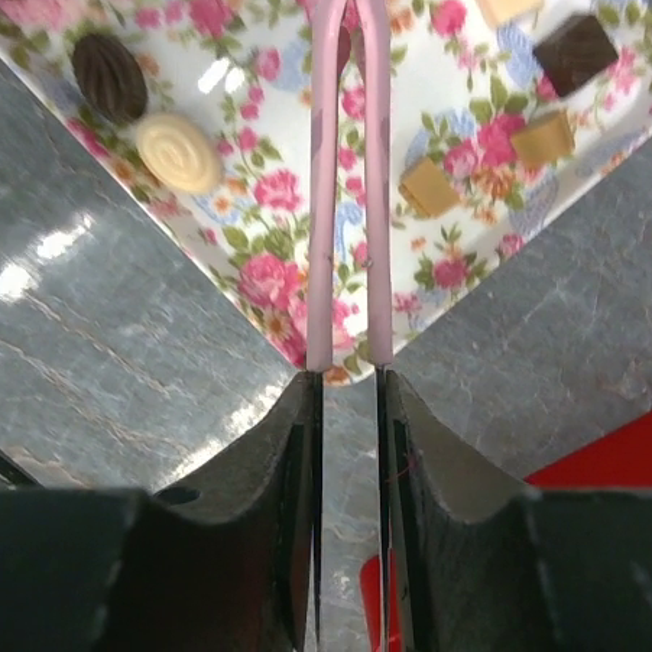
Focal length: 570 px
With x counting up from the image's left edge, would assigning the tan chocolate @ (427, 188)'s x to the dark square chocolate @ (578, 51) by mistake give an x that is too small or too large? too small
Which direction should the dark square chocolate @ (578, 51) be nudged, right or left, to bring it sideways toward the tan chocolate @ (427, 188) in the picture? left
